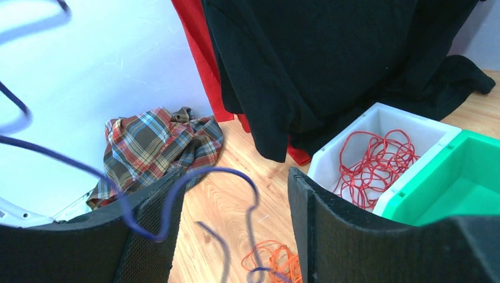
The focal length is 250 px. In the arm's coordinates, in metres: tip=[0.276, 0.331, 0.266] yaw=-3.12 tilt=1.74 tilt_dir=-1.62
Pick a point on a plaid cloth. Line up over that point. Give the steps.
Plaid cloth: pixel (160, 141)
Going straight down, the gripper lands: below the picture
Gap right in the picture ≈ -0.253 m
Gap up in the picture ≈ 0.317 m
Picture right, in the arm's axes = (cos(yaw), sin(yaw)) = (cos(-3.12), sin(-3.12)) = (-1.000, -0.022)
Picture up, in the arm's axes = (-sin(yaw), cos(yaw)) = (0.022, -1.000)
Move = gap right × picture right + gap up × picture up = -0.253 × (-1.000, -0.022) + 0.317 × (0.022, -1.000) = (0.260, -0.311) m
Target = tip + move = (0.276, 0.331) + (0.260, -0.311) = (0.536, 0.020) m
Distance to move = √(0.260² + (-0.311)²) = 0.405 m
Lined up before moving (within 0.02 m)? 0.405 ≥ 0.02, so no
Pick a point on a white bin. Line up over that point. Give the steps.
White bin: pixel (431, 134)
Going straight down, the gripper lands: below the picture
Gap right in the picture ≈ 0.202 m
Gap up in the picture ≈ 0.164 m
Picture right, in the arm's axes = (cos(yaw), sin(yaw)) = (cos(-3.12), sin(-3.12)) = (-1.000, -0.022)
Picture up, in the arm's axes = (-sin(yaw), cos(yaw)) = (0.022, -1.000)
Move = gap right × picture right + gap up × picture up = 0.202 × (-1.000, -0.022) + 0.164 × (0.022, -1.000) = (-0.198, -0.168) m
Target = tip + move = (0.276, 0.331) + (-0.198, -0.168) = (0.078, 0.163) m
Distance to move = √((-0.198)² + (-0.168)²) = 0.260 m
Lined up before moving (within 0.02 m)? 0.260 ≥ 0.02, so no
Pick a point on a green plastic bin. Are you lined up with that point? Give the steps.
Green plastic bin: pixel (453, 188)
Going straight down, the gripper lands: below the picture
Gap right in the picture ≈ 0.209 m
Gap up in the picture ≈ 0.118 m
Picture right, in the arm's axes = (cos(yaw), sin(yaw)) = (cos(-3.12), sin(-3.12)) = (-1.000, -0.022)
Picture up, in the arm's axes = (-sin(yaw), cos(yaw)) = (0.022, -1.000)
Move = gap right × picture right + gap up × picture up = 0.209 × (-1.000, -0.022) + 0.118 × (0.022, -1.000) = (-0.206, -0.123) m
Target = tip + move = (0.276, 0.331) + (-0.206, -0.123) = (0.070, 0.208) m
Distance to move = √((-0.206)² + (-0.123)²) = 0.240 m
Lined up (within 0.02 m)? 0.240 ≥ 0.02, so no
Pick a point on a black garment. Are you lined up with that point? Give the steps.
Black garment: pixel (318, 57)
Going straight down, the gripper lands: below the picture
Gap right in the picture ≈ 0.089 m
Gap up in the picture ≈ 0.242 m
Picture right, in the arm's axes = (cos(yaw), sin(yaw)) = (cos(-3.12), sin(-3.12)) = (-1.000, -0.022)
Picture up, in the arm's axes = (-sin(yaw), cos(yaw)) = (0.022, -1.000)
Move = gap right × picture right + gap up × picture up = 0.089 × (-1.000, -0.022) + 0.242 × (0.022, -1.000) = (-0.084, -0.244) m
Target = tip + move = (0.276, 0.331) + (-0.084, -0.244) = (0.192, 0.087) m
Distance to move = √((-0.084)² + (-0.244)²) = 0.258 m
Lined up (within 0.02 m)? 0.258 ≥ 0.02, so no
